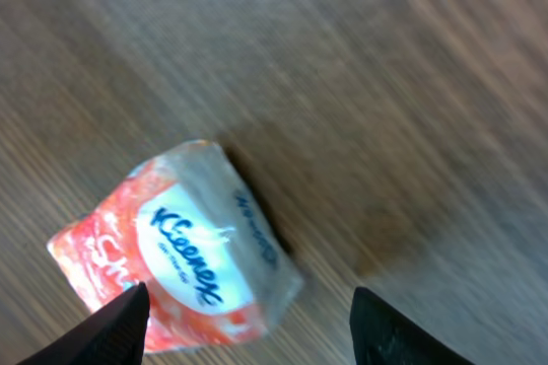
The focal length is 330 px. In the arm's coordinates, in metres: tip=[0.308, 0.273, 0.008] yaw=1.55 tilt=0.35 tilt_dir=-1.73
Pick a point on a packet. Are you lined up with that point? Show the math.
Packet: pixel (175, 234)
Where the gripper would land: (249, 302)
Error right in the image ≈ -0.017 m
Error up in the image ≈ 0.024 m
Image right, in the arm's axes = (cos(yaw), sin(yaw)) = (cos(1.55), sin(1.55)) = (0.021, 1.000)
Image up, in the arm's axes = (-sin(yaw), cos(yaw)) = (-1.000, 0.021)
Move = error right · image right + error up · image up = -0.017 · (0.021, 1.000) + 0.024 · (-1.000, 0.021) = (-0.024, -0.016) m
Goal = tip + move = (0.308, 0.273) + (-0.024, -0.016) = (0.284, 0.257) m
Distance to move = √((-0.024)² + (-0.016)²) = 0.029 m
Lined up (within 0.02 m)? 0.029 ≥ 0.02, so no
